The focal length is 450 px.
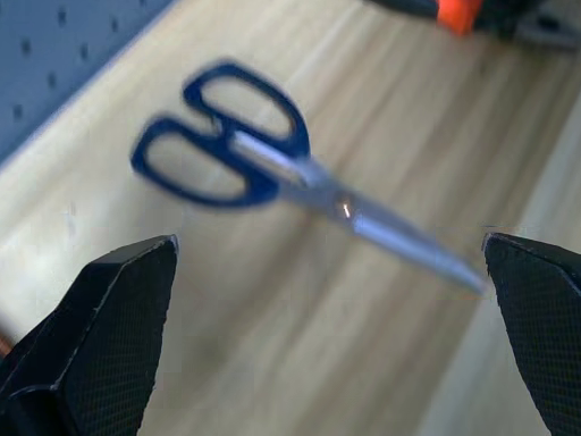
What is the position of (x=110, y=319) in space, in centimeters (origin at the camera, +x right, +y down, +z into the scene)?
(-2.8, 1.6, 7.0)

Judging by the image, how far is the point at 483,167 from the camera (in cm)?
22.3

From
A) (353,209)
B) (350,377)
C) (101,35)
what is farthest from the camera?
(101,35)

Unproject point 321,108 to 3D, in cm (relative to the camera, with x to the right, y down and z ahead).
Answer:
(1.7, -6.0, 24.5)

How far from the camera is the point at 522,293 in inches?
3.34

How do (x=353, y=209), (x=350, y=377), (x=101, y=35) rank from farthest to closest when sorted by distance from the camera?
(x=101, y=35)
(x=353, y=209)
(x=350, y=377)

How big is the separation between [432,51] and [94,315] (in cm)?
25.0

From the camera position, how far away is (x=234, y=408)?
7.33 inches

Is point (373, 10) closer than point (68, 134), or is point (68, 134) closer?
point (68, 134)

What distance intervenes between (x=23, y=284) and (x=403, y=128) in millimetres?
203

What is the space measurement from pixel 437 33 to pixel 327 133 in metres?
0.099

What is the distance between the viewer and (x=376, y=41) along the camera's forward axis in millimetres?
266

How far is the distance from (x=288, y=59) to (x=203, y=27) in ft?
0.191

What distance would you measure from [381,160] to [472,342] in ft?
0.315

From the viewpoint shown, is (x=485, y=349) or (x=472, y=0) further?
(x=472, y=0)

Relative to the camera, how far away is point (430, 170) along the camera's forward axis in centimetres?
22.4

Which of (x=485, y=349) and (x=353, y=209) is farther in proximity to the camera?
(x=353, y=209)

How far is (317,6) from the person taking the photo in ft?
0.924

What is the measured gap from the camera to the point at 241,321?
0.200 meters

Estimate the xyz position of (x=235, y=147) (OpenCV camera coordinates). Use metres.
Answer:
(-0.028, -0.036, 0.226)

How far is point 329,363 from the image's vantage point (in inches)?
7.48

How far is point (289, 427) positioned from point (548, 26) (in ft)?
0.802

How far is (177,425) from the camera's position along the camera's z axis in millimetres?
185
